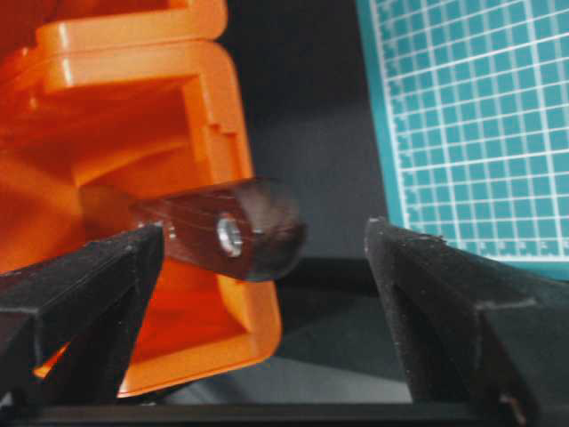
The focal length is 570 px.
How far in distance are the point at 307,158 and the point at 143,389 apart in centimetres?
20.5

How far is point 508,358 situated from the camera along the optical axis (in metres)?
0.072

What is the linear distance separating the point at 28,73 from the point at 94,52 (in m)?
0.027

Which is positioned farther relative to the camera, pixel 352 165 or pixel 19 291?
pixel 352 165

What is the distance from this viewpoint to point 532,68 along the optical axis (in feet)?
0.828

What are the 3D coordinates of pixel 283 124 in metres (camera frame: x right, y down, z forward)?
(0.006, -0.054, 0.357)

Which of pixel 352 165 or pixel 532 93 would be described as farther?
pixel 352 165

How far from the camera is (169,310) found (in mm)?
218

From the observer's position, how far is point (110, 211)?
29.5 cm

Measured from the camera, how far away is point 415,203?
0.300 m

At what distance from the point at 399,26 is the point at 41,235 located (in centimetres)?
21.6

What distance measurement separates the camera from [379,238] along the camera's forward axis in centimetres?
14.2

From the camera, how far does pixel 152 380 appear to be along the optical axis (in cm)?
17.1

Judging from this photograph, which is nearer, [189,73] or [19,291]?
[19,291]

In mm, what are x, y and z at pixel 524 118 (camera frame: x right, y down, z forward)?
(115, -42, 258)

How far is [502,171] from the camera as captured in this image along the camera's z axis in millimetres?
267

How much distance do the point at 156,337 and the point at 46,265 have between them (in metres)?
0.091
